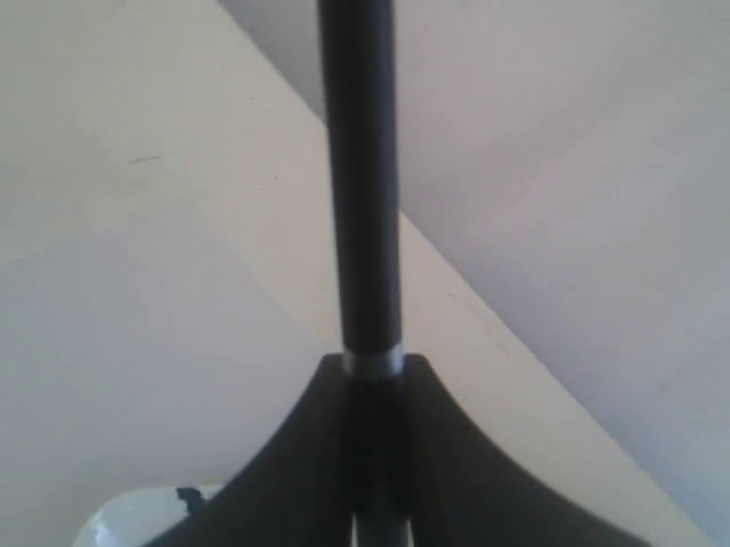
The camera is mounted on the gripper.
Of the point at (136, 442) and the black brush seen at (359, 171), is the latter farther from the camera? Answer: No
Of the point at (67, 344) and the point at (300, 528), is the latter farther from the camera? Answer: No
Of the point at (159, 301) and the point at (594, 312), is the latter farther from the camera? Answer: Yes
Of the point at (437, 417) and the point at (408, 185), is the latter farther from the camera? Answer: Yes
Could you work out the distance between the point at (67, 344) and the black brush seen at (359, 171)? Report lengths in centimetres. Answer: 36.5 centimeters
